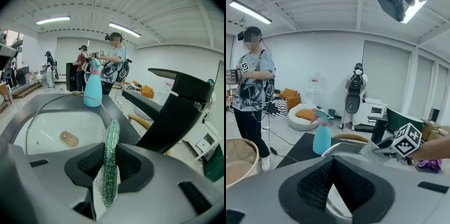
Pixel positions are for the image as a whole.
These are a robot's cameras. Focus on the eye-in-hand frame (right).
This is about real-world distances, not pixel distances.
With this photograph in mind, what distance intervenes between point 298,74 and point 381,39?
9.215 feet

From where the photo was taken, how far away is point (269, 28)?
6.951 ft

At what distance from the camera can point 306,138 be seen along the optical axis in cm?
51.8

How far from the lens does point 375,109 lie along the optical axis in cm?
238.7

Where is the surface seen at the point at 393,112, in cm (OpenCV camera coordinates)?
(142.0, 1.6, 228.8)

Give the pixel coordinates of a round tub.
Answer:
(226, 163)

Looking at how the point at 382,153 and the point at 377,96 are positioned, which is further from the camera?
the point at 377,96

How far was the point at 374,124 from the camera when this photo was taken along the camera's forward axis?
249.4 cm

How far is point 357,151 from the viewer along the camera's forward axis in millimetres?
482

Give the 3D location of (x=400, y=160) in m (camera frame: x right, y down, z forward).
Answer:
(0.233, 0.179, 0.302)

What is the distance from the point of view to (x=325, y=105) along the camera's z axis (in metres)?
2.953

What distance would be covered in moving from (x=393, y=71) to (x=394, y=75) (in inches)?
5.52

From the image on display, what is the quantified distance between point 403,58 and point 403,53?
0.544 feet

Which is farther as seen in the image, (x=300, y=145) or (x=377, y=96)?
(x=377, y=96)

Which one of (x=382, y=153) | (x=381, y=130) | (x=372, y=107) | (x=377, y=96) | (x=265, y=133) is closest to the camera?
(x=382, y=153)

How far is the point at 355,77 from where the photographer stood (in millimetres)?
2030

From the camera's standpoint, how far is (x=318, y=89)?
2.835 metres

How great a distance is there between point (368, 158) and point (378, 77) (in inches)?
110.56
